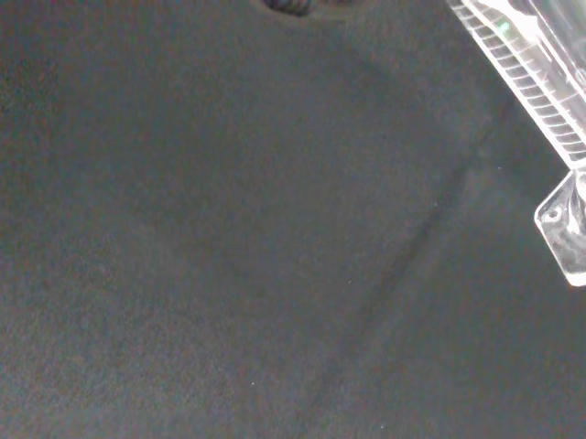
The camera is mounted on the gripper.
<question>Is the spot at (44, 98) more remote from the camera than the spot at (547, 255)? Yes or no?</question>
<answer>No.</answer>
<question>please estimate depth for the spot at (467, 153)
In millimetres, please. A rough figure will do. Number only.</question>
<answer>292</answer>
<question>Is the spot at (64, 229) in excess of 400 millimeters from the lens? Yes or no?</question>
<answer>No.</answer>
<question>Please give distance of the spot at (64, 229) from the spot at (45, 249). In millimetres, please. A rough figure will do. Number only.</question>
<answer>11</answer>
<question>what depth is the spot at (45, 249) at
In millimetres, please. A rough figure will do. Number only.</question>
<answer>230</answer>
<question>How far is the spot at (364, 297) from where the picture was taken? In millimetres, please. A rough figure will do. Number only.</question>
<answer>277</answer>
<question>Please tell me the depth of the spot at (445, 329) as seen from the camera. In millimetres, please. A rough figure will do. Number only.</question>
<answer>293</answer>
